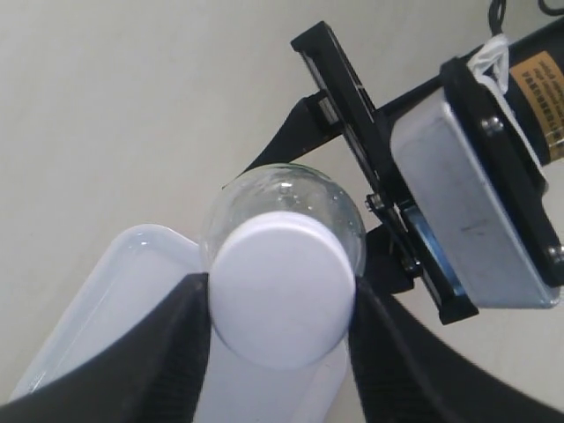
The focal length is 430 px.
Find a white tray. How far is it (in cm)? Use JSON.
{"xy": [150, 257], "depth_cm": 32.1}
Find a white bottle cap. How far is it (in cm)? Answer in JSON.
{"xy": [283, 275], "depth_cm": 10.6}
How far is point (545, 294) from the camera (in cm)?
12.9
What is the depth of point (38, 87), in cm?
33.1
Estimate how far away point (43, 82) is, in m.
0.332
